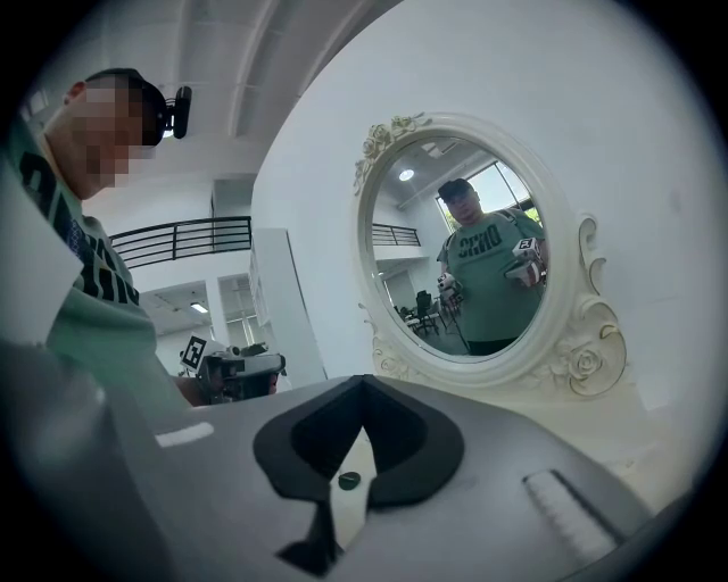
Let me know the depth of the spot at pixel [391, 333]. I need it in cm. Reply in plain English.
The camera is 47.5 centimetres from the spot at pixel [391, 333].
20 centimetres — is the spot at pixel [394, 254] closer than that to the camera? Reply YES or NO.
NO
For this photo, is the spot at pixel [274, 239] or the spot at pixel [309, 282] closer to the camera? Reply in plain English.
The spot at pixel [309, 282] sits closer.
Are the camera and the spot at pixel [501, 374] separated by more than 10 centimetres? Reply YES or NO.
YES
Straight-line distance, the spot at pixel [468, 288] to the spot at pixel [274, 239]? I need it in cm. Reply in plain English.
It's about 118.6 centimetres.
The spot at pixel [468, 288]: less than 20 centimetres from camera? Reply YES or NO.
NO
Estimate the camera's range to the spot at pixel [317, 213]. I need it in cm. Reply in plain English.
Maybe 74.1 centimetres.
What is the distance between the spot at pixel [317, 213] and the spot at pixel [309, 282], measured point to point? I need it in cm. Reply in plain English.
Straight line: 38.8 centimetres.
